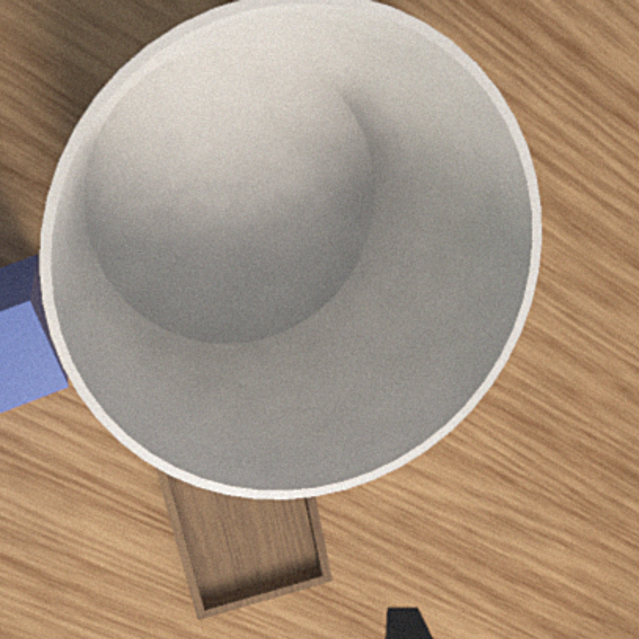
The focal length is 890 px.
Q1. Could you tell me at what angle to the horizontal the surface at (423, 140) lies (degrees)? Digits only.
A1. 85

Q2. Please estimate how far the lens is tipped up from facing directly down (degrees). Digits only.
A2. 22

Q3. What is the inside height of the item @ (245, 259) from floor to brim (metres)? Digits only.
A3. 0.17

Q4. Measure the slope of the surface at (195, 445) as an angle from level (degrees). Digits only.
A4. 87

